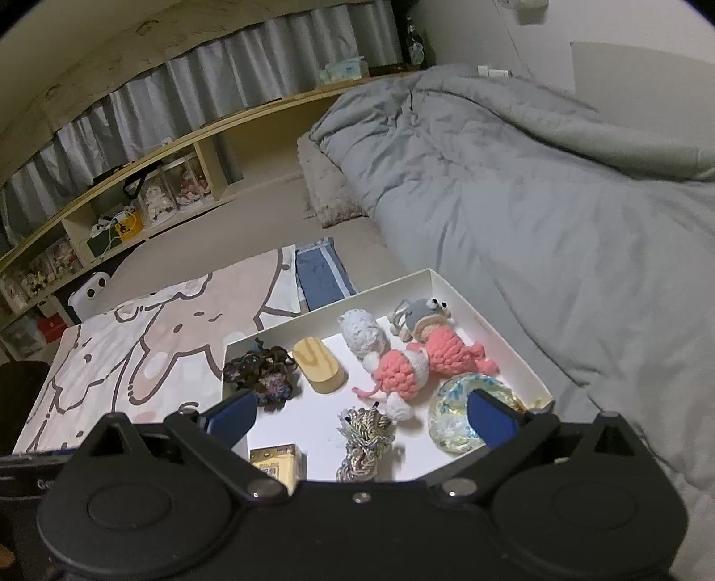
<question>I want to know how far point (562,175) is from point (444,106). Use mm.</question>
<answer>About 394 millimetres</answer>
<question>Is the gap between the camera and point (424,125) smaller than 400 millimetres? (Y/N)</question>
<answer>N</answer>
<question>What is the distance between the camera and point (380,168) in mm?</question>
<answer>About 664 millimetres</answer>
<question>So how far away from us is point (562,175) in this picture in mm?</question>
<answer>About 412 millimetres</answer>
<question>Of the two, point (444,106) and point (514,445), which is closest to the camera?</question>
<answer>Point (514,445)</answer>
<question>What's the depth to point (488,267) in mm?</question>
<answer>About 388 millimetres</answer>
<question>distance camera point (141,201)
Use mm.</question>
<answer>About 1067 millimetres</answer>
<question>Judging from the image, how far is point (424,125) from point (141,201) in mm?</question>
<answer>About 1107 millimetres</answer>
